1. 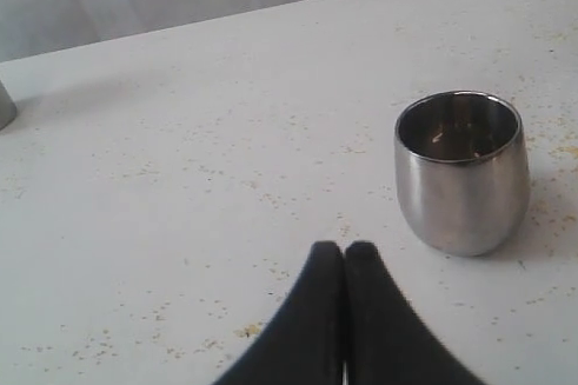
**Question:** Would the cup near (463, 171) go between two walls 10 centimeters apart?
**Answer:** Yes.

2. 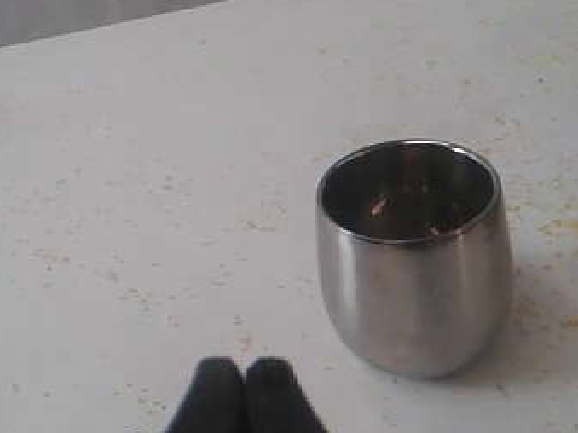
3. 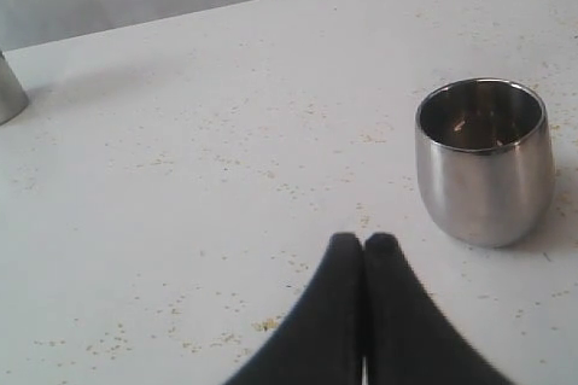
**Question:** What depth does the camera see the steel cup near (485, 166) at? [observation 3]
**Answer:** 28.4 centimeters.

